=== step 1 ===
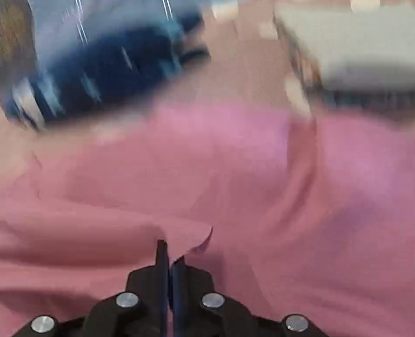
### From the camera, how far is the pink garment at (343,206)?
About 13.0cm from the camera.

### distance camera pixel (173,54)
31.8cm.

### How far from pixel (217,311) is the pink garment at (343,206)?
Estimated: 9.0cm.

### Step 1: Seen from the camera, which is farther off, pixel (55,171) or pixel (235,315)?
Pixel (55,171).

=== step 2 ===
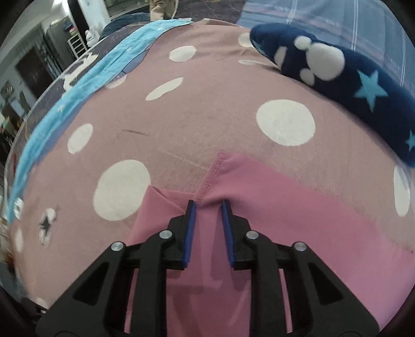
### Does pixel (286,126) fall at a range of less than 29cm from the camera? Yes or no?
Yes

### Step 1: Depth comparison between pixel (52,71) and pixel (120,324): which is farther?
The more distant is pixel (52,71).

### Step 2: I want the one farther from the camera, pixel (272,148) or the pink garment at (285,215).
That's pixel (272,148).

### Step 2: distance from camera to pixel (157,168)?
Roughly 14.7cm.

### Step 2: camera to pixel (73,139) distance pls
22.5cm.

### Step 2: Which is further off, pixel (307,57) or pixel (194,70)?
It's pixel (194,70).

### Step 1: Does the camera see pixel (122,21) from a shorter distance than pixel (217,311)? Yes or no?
No

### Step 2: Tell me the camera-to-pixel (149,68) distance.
About 31.4cm.

